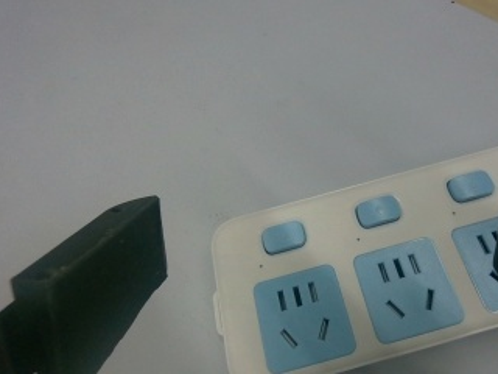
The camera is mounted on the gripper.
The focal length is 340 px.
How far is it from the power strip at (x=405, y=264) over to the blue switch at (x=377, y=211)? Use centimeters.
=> 2.4
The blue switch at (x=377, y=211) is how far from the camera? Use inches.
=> 5.7
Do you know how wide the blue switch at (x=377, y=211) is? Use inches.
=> 0.4
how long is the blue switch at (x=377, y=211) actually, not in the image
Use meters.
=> 0.019
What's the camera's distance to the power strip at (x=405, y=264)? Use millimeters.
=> 135
